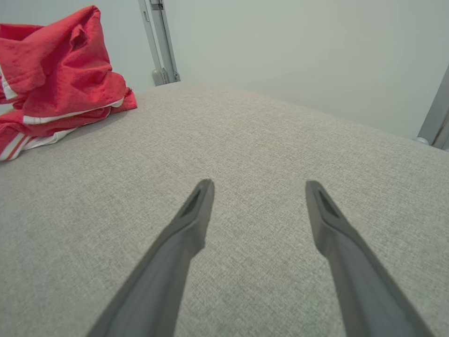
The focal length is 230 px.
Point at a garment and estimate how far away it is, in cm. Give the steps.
Pixel: (49, 79)
Edges: (11, 24), (57, 141)
Size in the image = sqrt((57 - 11)**2 + (141 - 24)**2) = 126 px
Actual size ~ 16.0 cm
Depth = focal length * actual size / size in the image = 230 * 16.0 / 126 = 29.2 cm
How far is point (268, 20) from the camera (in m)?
0.64
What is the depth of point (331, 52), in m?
0.57
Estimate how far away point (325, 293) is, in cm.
13.9
